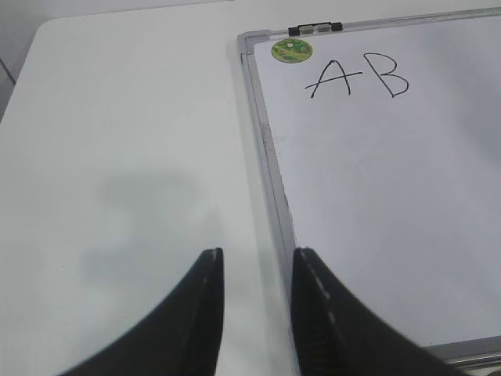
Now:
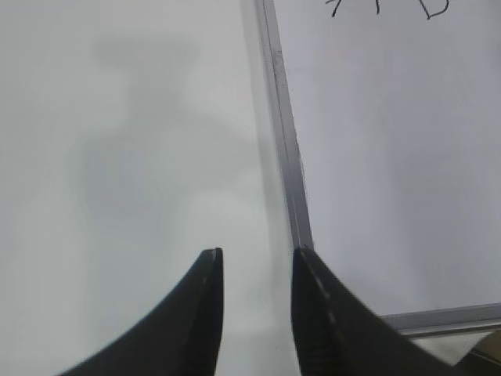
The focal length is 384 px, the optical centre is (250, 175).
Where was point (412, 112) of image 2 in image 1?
[388, 168]
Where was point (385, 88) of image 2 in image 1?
[362, 150]
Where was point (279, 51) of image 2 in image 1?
[266, 124]
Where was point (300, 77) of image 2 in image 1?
[286, 144]
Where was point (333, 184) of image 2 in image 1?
[321, 230]
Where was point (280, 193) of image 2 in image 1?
[271, 239]
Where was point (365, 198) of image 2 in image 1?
[352, 241]
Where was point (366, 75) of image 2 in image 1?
[344, 140]
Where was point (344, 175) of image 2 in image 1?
[330, 221]
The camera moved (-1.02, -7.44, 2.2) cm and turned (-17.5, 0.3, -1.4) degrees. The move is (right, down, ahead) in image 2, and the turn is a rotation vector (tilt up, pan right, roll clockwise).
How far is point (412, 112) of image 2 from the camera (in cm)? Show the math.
In image 1: (388, 168)
Lens distortion: small
Corrected for the turn = (388, 168) rotated by (17.5, -0.3, 1.4) degrees = (395, 50)
Shift in y = 50 - 112 = -62 px
Pixels from centre = 50 - 175 = -125 px
Depth = (focal length * move down - pixels from centre * move ahead) / shift = (384 * (-7.44) - (-125) * 2.2) / (-62) = (-2856.96 - (-275)) / (-62) = -2581.96 / (-62) = 41.6 cm
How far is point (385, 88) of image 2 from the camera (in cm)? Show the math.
In image 1: (362, 150)
Lens distortion: small
Corrected for the turn = (362, 150) rotated by (17.5, -0.3, 1.4) degrees = (370, 29)
Shift in y = 29 - 88 = -59 px
Pixels from centre = 29 - 175 = -146 px
Depth = (focal length * move down - pixels from centre * move ahead) / shift = (384 * (-7.44) - (-146) * 2.2) / (-59) = (-2856.96 - (-321.2)) / (-59) = -2535.76 / (-59) = 43.0 cm
